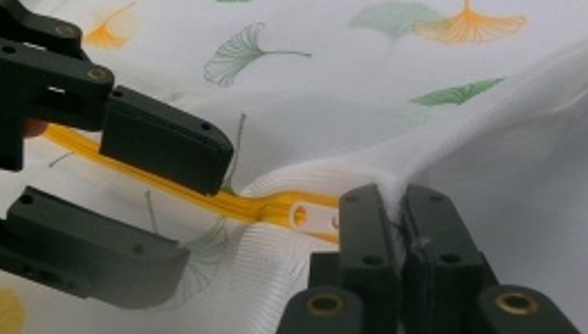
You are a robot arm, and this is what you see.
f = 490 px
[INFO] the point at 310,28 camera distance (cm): 28.2
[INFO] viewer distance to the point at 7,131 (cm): 16.9
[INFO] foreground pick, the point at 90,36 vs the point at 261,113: point at 261,113
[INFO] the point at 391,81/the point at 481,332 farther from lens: point at 391,81
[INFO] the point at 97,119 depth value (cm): 16.9
